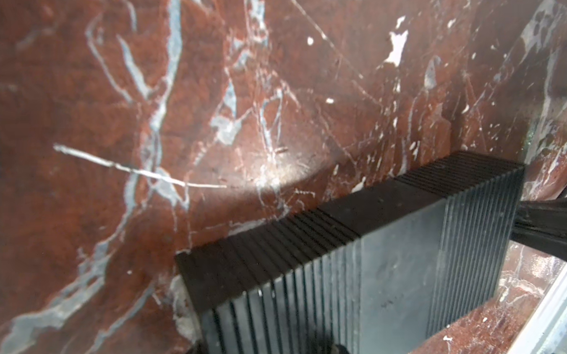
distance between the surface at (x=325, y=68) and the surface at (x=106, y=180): 7 centimetres
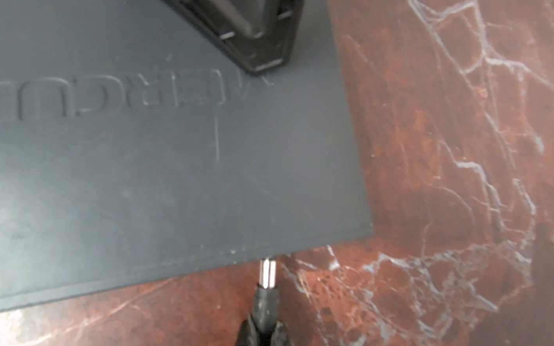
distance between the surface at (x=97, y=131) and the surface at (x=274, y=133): 5 centimetres
